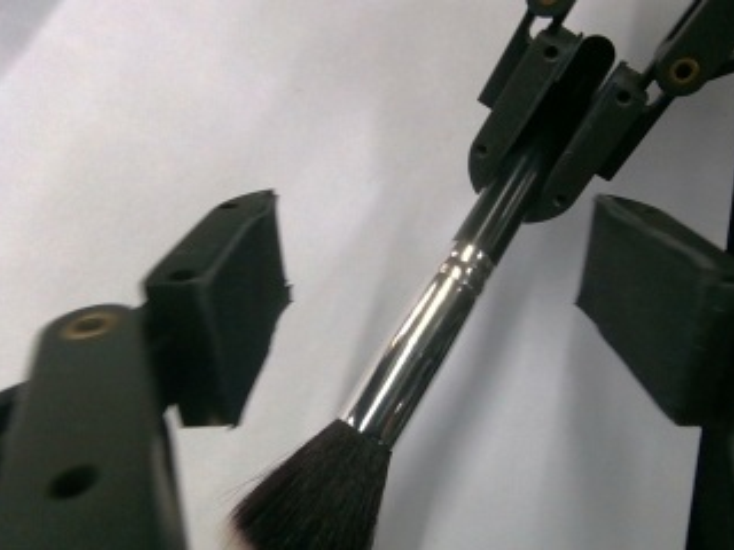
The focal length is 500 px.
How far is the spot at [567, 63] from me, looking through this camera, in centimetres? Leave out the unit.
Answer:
10.7
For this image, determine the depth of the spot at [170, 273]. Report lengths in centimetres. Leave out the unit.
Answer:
7.6
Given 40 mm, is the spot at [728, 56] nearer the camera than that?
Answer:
nope
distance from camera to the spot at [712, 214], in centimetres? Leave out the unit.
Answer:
17.3
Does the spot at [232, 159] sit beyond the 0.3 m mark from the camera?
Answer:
nope
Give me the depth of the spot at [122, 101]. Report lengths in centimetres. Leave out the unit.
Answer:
19.3
